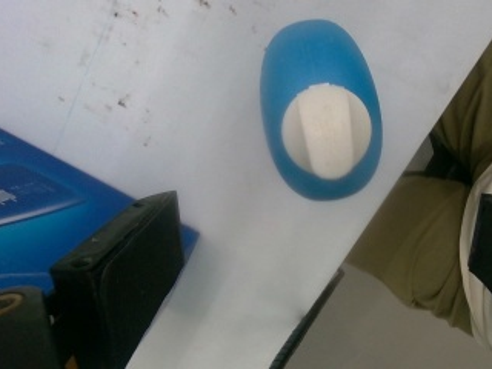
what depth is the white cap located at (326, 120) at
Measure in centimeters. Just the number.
11.2

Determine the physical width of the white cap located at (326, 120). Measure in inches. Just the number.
1.3

